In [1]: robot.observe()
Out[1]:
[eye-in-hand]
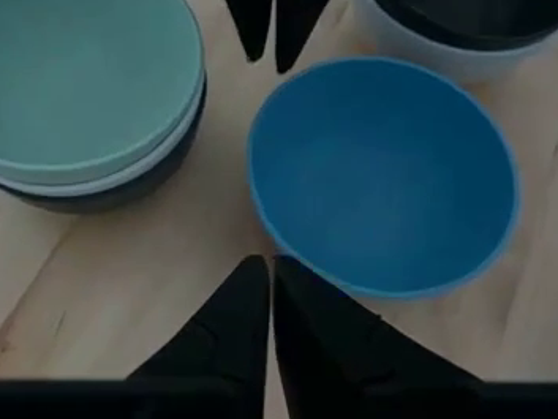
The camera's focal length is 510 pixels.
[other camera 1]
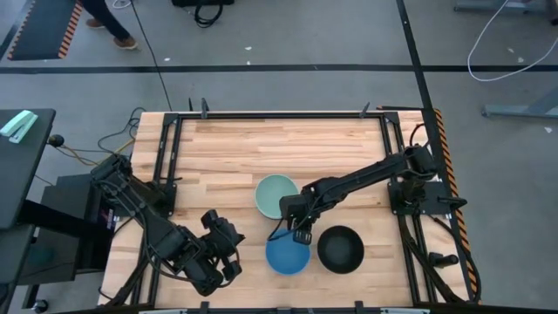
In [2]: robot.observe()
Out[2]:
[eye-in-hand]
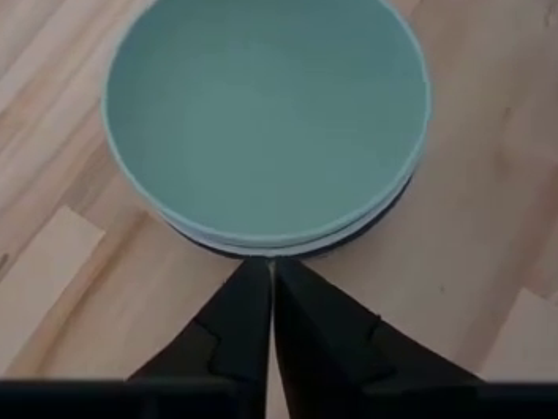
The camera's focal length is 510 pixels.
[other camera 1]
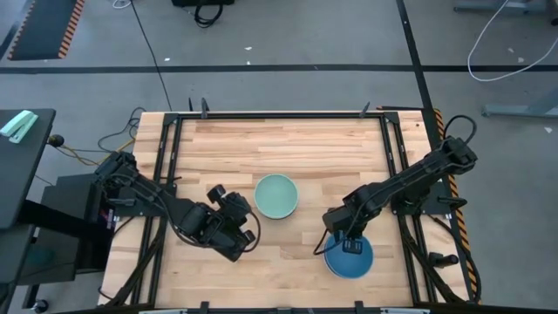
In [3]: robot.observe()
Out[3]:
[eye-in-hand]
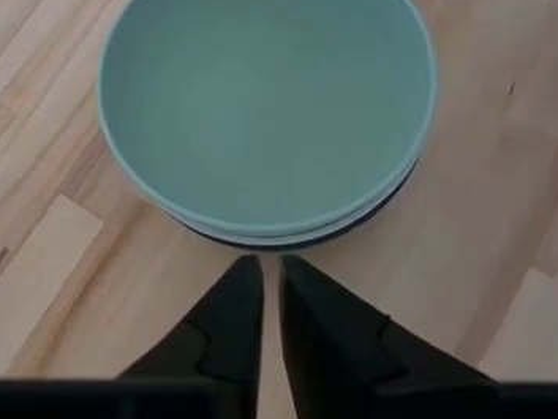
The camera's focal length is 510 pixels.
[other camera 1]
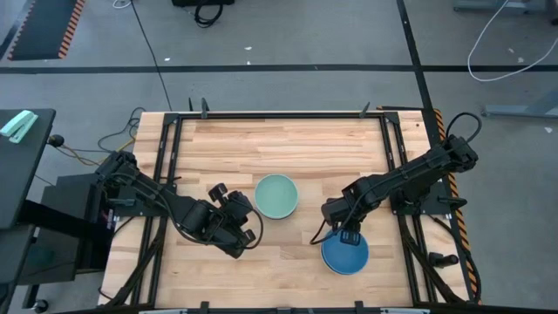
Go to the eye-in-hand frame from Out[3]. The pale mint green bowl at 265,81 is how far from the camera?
roughly 0.28 m
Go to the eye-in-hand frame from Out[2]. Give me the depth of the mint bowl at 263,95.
roughly 0.28 m
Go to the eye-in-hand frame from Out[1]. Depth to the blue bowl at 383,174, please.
roughly 0.36 m
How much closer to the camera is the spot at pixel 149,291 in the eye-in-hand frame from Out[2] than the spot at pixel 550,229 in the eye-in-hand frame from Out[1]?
0.05 m
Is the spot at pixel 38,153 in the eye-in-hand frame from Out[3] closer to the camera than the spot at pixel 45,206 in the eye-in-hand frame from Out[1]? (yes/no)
no
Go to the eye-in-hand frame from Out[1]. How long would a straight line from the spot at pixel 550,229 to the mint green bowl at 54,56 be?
roughly 0.35 m
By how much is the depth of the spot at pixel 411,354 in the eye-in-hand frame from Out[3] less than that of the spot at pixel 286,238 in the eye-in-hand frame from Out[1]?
0.25 m
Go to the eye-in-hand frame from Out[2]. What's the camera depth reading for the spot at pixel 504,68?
roughly 0.35 m
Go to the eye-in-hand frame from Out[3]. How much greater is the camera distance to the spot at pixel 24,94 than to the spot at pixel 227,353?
roughly 0.30 m
